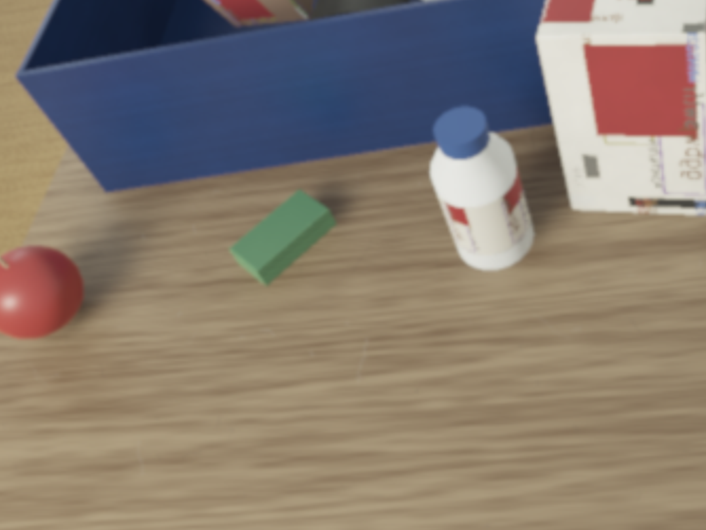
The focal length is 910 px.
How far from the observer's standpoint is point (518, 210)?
53.9cm

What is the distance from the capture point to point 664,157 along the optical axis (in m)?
0.51

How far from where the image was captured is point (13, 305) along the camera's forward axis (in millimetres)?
611

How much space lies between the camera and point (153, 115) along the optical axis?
0.65 meters

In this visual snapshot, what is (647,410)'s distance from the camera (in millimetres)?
479

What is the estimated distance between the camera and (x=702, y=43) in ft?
1.42

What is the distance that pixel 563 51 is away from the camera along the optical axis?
18.40 inches

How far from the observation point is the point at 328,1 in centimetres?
65.0

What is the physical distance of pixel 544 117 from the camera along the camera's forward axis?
0.62 metres
